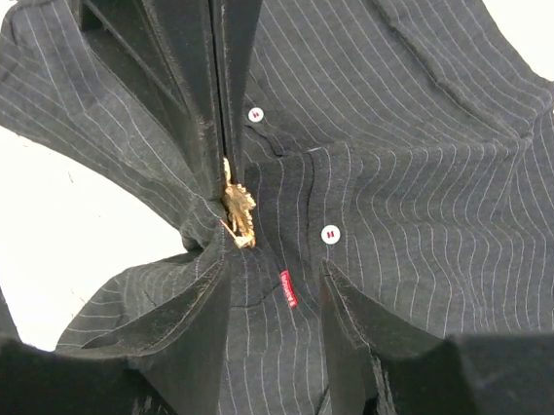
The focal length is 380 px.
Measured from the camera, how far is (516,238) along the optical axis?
298 millimetres

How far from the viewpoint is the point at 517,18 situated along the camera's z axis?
0.31m

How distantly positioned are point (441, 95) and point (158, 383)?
314mm

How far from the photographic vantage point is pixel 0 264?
35.1cm

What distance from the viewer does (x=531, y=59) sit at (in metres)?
0.31

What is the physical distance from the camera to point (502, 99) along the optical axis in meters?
0.30

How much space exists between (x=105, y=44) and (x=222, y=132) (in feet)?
0.18

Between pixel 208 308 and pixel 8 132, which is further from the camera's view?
pixel 8 132

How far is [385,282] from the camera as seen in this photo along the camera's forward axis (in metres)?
0.25

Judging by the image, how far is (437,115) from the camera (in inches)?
12.26

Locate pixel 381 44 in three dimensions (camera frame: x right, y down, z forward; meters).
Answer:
(0.087, -0.136, 0.319)

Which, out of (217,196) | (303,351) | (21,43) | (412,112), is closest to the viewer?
(217,196)

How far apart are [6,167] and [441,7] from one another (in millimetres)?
407

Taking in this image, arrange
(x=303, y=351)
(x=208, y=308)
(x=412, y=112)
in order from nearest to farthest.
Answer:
(x=208, y=308) < (x=303, y=351) < (x=412, y=112)

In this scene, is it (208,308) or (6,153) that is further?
(6,153)

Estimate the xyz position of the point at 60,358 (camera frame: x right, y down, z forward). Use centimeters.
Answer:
(-2.3, 1.6, 4.1)

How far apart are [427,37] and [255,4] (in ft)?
0.82

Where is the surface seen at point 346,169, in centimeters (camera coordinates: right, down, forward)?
(3.8, -2.1, 21.0)

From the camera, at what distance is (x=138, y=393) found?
0.195 ft

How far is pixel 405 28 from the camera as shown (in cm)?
31.6

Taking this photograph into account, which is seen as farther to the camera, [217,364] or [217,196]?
[217,196]

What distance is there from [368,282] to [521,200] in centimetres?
15.6

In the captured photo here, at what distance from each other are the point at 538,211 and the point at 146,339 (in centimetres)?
32.4
